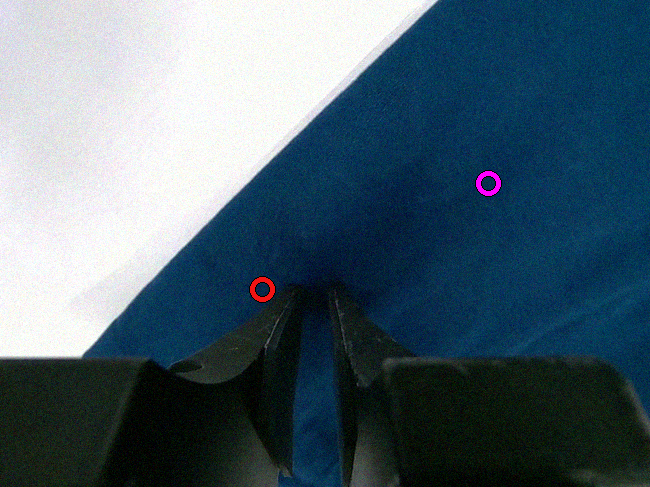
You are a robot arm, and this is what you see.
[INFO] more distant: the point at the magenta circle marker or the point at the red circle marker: point at the red circle marker
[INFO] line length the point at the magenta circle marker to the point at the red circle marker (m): 0.093
